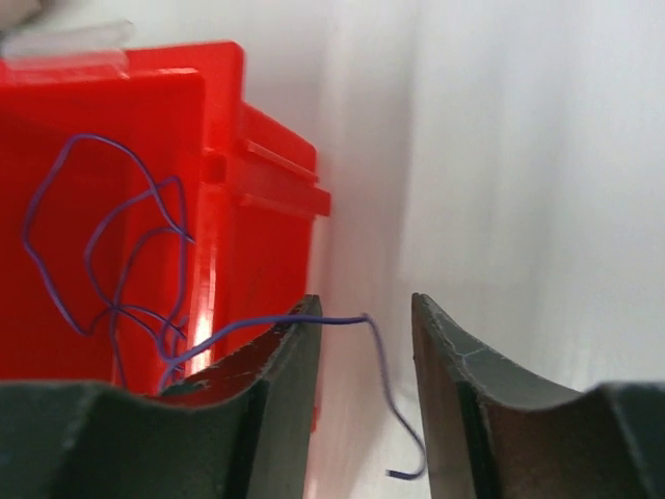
Of the red bin at (x=242, y=125) and the spot at (x=553, y=44), which is a longer way from the camera?
Answer:
the spot at (x=553, y=44)
Range to the spot at (x=48, y=30)?
Answer:
261 millimeters
How far back from the lens is the spot at (x=583, y=124)?
Answer:
157 millimeters
So which is further, the spot at (x=427, y=332) or the spot at (x=312, y=303)?
Answer:
the spot at (x=312, y=303)
Report the depth value at the spot at (x=260, y=406).
Answer:
67 millimeters
Would you say the spot at (x=424, y=315) sits under 60 millimeters away from the camera? Reply YES or NO.
Answer:
NO
